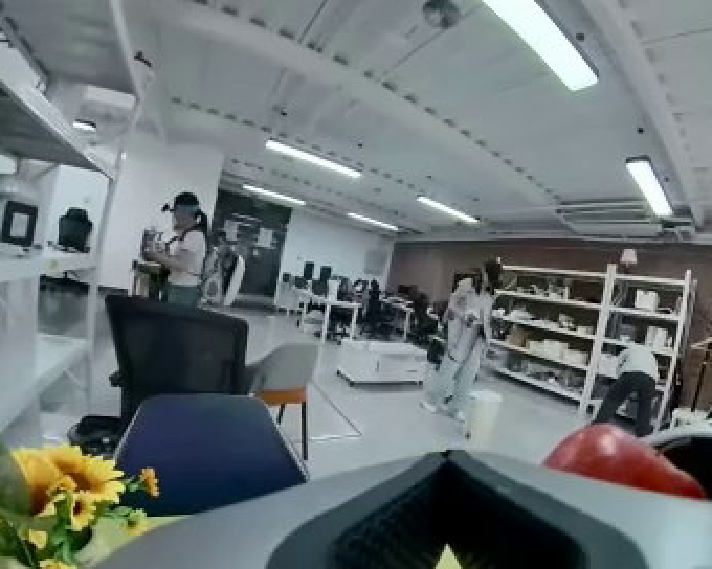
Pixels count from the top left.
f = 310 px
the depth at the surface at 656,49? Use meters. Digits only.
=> 1.108
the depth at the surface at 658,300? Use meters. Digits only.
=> 2.822
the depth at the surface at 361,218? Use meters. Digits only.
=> 5.562
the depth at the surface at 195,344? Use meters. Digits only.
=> 1.007
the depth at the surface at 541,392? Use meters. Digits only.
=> 3.992
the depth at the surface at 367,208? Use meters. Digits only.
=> 5.519
